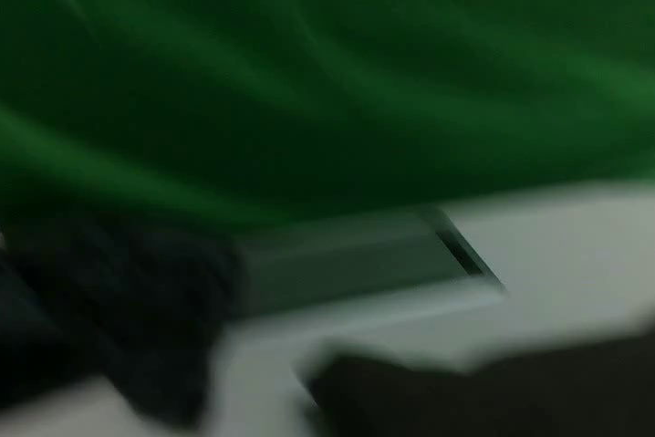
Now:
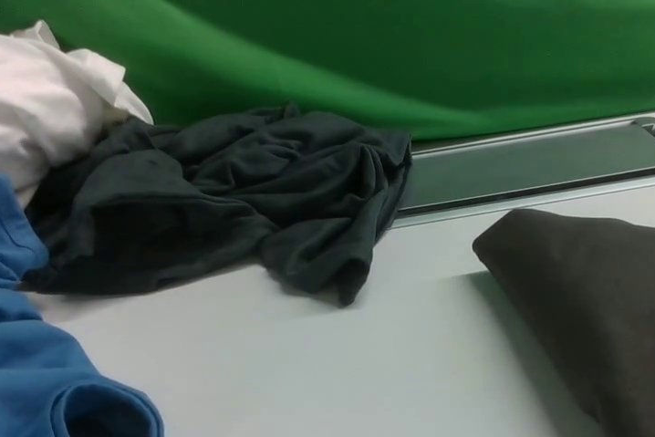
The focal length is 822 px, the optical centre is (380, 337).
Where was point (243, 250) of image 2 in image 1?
[91, 365]
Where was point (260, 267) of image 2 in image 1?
[108, 381]
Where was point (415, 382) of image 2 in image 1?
out of view
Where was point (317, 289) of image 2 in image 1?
[165, 410]
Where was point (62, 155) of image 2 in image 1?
out of view
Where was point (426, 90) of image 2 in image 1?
[257, 204]
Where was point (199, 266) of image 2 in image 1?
[56, 388]
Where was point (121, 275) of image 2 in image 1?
out of view
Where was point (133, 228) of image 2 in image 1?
out of view
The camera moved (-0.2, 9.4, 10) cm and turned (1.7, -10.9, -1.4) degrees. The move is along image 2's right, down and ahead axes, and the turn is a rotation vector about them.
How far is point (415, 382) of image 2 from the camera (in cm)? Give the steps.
In image 1: out of view, so can't triangulate
Depth ~ 40.8 cm
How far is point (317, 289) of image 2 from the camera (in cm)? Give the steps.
In image 1: (165, 410)
Lens distortion: small
Without the rotation = (165, 410) rotated by (-1.7, 10.9, 1.4) degrees = (324, 429)
Disparity in y = 429 - 289 = 140 px
Pixels from centre = 429 - 337 = 92 px
Depth = (focal length * move down - pixels from centre * move ahead) / disparity = (822 * 9.4 - 92 * 10) / 140 = (7726.8 - 920) / 140 = 6806.8 / 140 = 48.6 cm
